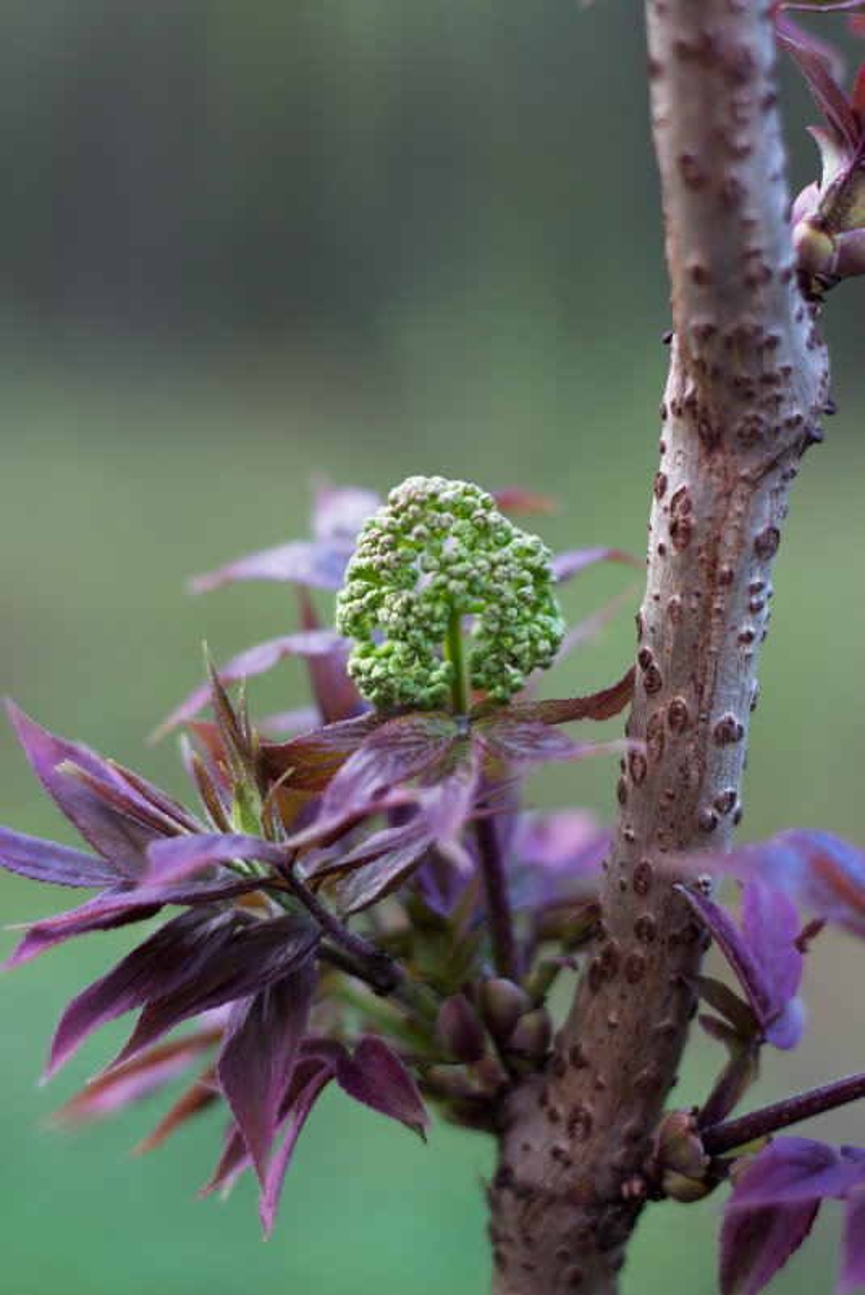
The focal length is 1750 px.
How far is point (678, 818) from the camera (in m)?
0.24
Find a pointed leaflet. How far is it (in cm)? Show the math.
Position in the image: (264, 1058)
Edges: (262, 1185), (309, 959)
Size in pixels = sqrt((309 - 262)^2 + (1185 - 959)^2) = 231 px
Actual size ≈ 3.0 cm
Depth = focal length * actual size / size in pixels = 1750 * 3.0 / 231 = 22.7 cm
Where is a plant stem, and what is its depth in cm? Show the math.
Position in the image: (498, 902)
Edges: (484, 818), (514, 982)
Size in pixels = sqrt((514 - 484)^2 + (982 - 818)^2) = 167 px
Actual size ≈ 2.6 cm
Depth = focal length * actual size / size in pixels = 1750 * 2.6 / 167 = 27.2 cm
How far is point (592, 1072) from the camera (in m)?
0.26
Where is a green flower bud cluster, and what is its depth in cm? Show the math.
Position in the image: (440, 586)
Edges: (417, 705), (474, 485)
Size in pixels = sqrt((474 - 417)^2 + (705 - 485)^2) = 227 px
Actual size ≈ 3.1 cm
Depth = focal length * actual size / size in pixels = 1750 * 3.1 / 227 = 23.9 cm
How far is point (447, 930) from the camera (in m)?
0.28
